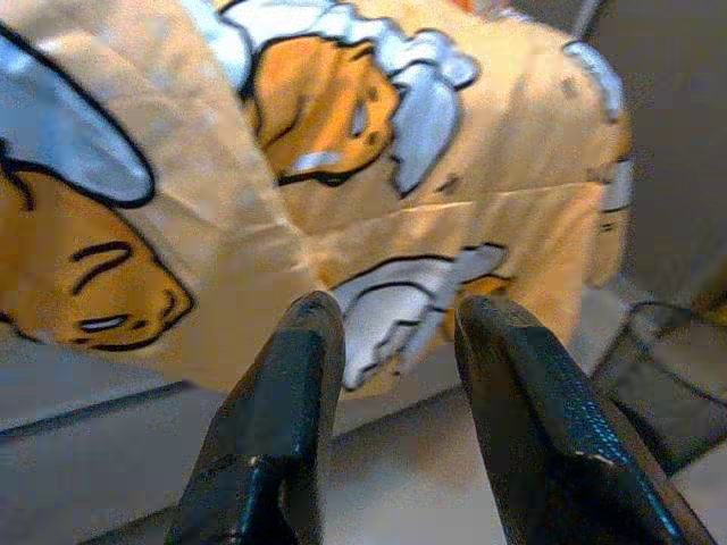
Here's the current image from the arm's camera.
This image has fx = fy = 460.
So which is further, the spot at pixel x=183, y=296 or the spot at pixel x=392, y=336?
The farther one is the spot at pixel x=392, y=336.
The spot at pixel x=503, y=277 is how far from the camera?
About 60.5 cm from the camera.
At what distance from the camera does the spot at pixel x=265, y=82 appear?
31.2 cm, roughly.
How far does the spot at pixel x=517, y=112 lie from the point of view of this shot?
Close to 46.9 cm.
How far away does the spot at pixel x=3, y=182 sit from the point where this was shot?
About 24.6 cm from the camera.
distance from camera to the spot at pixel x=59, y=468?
Depth: 41.2 cm.
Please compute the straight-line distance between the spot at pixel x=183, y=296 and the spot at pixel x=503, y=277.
Roughly 42.6 cm in a straight line.
